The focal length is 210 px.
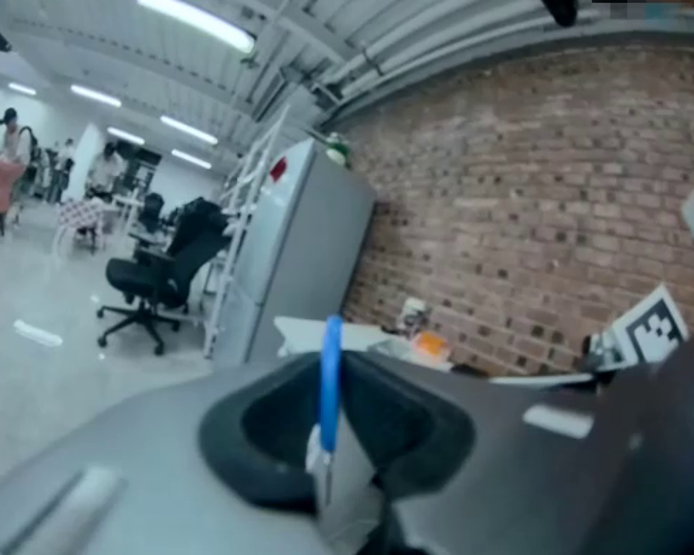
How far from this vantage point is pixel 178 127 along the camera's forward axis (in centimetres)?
275.3

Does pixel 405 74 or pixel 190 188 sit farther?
pixel 190 188

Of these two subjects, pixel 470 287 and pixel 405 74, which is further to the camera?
pixel 405 74

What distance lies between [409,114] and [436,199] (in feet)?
2.526

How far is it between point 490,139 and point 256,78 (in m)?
2.766

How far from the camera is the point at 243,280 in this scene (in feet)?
3.646

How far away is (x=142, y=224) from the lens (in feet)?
10.520

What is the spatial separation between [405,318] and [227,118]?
4116mm

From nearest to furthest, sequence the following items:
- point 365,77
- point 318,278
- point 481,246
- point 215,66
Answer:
point 481,246
point 318,278
point 365,77
point 215,66

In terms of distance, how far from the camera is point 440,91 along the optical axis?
41.23 inches

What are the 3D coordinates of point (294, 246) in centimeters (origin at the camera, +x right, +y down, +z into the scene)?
(-24.6, -14.4, 97.2)

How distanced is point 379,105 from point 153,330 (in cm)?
247.8

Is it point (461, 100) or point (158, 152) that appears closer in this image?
point (461, 100)

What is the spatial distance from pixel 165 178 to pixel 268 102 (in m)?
3.248

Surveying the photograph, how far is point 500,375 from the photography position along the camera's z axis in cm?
68.9

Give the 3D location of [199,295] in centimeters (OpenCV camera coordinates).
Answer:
(-171.4, 26.1, 219.0)

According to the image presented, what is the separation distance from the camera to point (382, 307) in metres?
1.143

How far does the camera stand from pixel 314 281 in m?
1.104

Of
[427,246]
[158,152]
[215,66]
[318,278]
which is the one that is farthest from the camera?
[158,152]

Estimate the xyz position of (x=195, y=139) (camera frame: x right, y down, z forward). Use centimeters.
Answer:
(-310.1, -275.5, 318.0)

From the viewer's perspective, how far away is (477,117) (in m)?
0.864

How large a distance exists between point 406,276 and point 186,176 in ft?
16.126

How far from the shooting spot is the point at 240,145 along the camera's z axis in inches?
142.46
